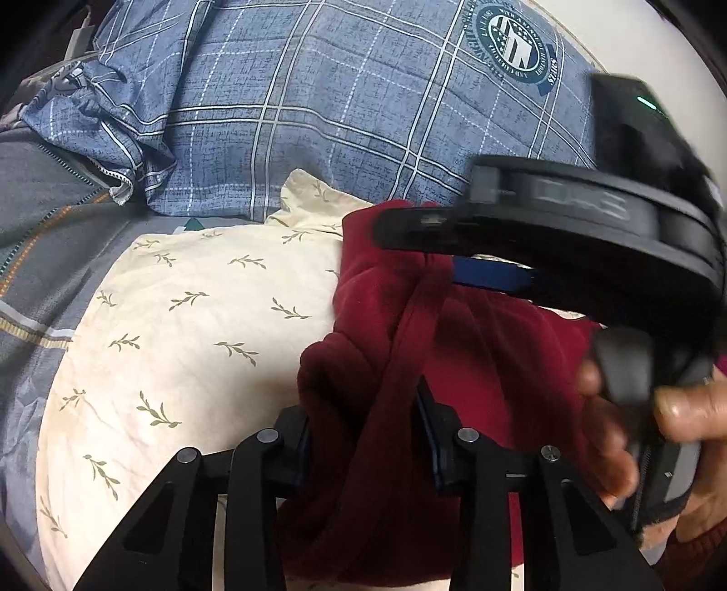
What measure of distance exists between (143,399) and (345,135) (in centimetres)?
23.5

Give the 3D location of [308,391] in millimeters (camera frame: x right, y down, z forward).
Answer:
(-21, 30, 102)

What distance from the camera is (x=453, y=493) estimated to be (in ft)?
0.217

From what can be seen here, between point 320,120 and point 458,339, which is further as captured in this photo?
point 320,120

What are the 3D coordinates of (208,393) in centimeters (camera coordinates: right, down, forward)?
(-6.5, 3.4, 10.0)

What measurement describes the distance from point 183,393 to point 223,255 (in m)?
0.095

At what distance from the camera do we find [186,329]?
0.384 ft

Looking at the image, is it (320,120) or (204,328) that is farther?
(320,120)

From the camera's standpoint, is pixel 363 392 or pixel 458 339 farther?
pixel 458 339

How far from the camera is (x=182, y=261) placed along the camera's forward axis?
0.148 metres

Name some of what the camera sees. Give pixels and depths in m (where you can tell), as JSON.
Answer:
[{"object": "grey striped sheet", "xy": [41, 237]}, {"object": "blue plaid duvet cover", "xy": [327, 100], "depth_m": 0.191}, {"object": "cream leaf-print pillow", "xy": [181, 341], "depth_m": 0.112}, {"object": "maroon garment", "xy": [477, 363]}, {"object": "round dark-green crest", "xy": [512, 42]}]

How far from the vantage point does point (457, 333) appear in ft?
0.509

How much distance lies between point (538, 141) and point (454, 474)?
13.58 inches

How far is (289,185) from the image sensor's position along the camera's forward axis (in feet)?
0.718

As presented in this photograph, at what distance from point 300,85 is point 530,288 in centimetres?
23.4

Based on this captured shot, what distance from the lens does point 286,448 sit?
0.077m

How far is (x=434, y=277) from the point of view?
130mm

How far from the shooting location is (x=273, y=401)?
0.108m
